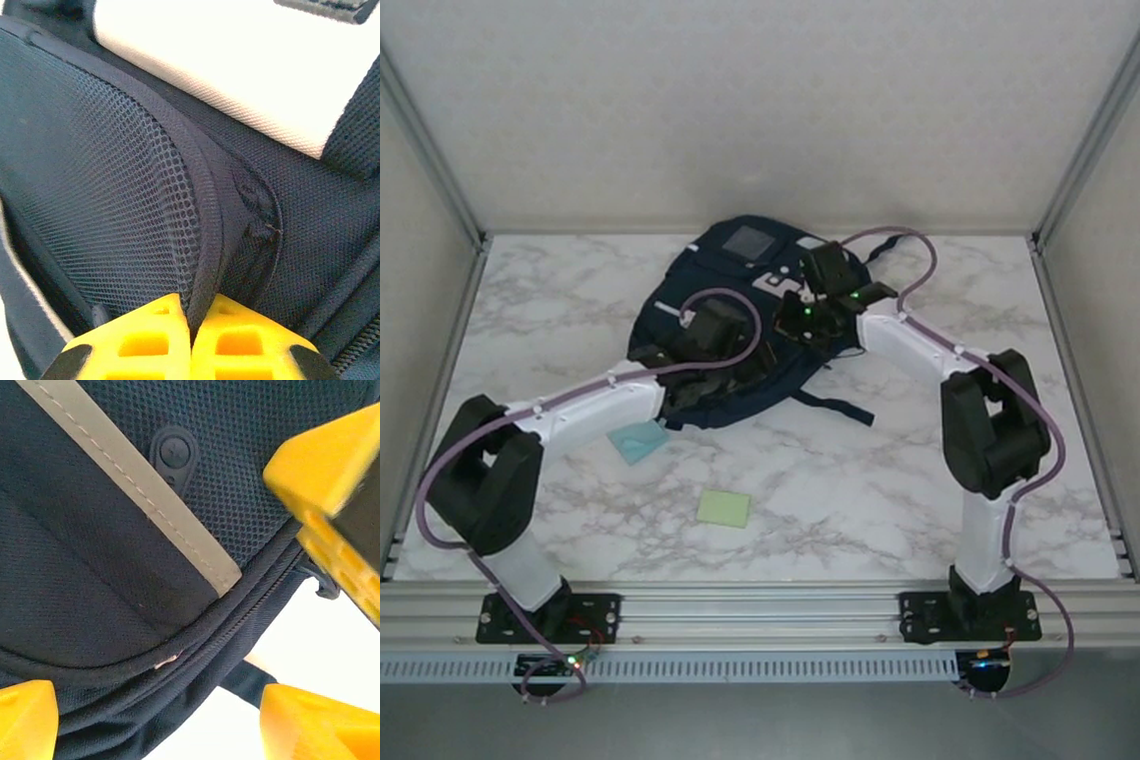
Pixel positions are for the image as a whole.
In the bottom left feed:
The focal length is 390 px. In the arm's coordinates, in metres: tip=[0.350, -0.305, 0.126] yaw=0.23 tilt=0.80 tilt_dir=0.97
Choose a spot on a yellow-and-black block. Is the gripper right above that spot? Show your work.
Yellow-and-black block: pixel (374, 515)
Where the gripper would land: (87, 695)
Offset right in the picture ≈ 0.017 m
Offset up in the picture ≈ 0.046 m
Picture right, in the arm's axes = (cos(yaw), sin(yaw)) = (cos(0.23), sin(0.23)) = (0.974, 0.228)
Picture up, in the arm's axes = (-sin(yaw), cos(yaw)) = (-0.228, 0.974)
Move = offset right × picture right + offset up × picture up = 0.017 × (0.974, 0.228) + 0.046 × (-0.228, 0.974) = (0.006, 0.049) m
New position = tip + move = (0.350, -0.305) + (0.006, 0.049) = (0.356, -0.256) m
Distance to move = √(0.006² + 0.049²) = 0.049 m
Lined up (within 0.02 m)? 0.049 ≥ 0.02, so no
